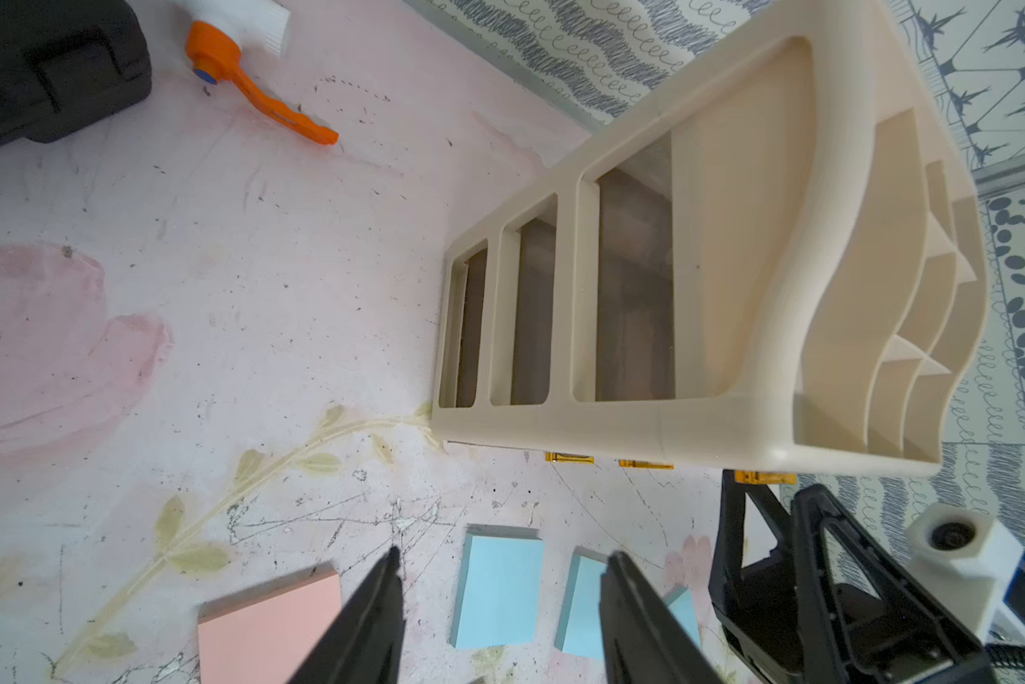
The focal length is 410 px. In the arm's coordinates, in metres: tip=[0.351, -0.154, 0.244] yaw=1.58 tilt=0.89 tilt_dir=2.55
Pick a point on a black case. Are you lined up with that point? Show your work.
Black case: at (22, 67)
Spot straight below the gripper: (309, 492)
Error right in the image: about -0.148 m
Error up in the image: about 0.180 m
Image right, in the arm's axes = (cos(yaw), sin(yaw)) = (cos(1.58), sin(1.58)) = (-0.009, 1.000)
Image up, in the arm's axes = (-sin(yaw), cos(yaw)) = (-1.000, -0.009)
Move = error right * image right + error up * image up = -0.148 * (-0.009, 1.000) + 0.180 * (-1.000, -0.009) = (-0.179, -0.150) m
New position = tip + move = (0.351, -0.154) + (-0.179, -0.150) = (0.172, -0.304) m
Length of the move = sqrt((-0.179)^2 + (-0.150)^2) = 0.234 m
Lined up (within 0.02 m)? 0.234 >= 0.02, so no
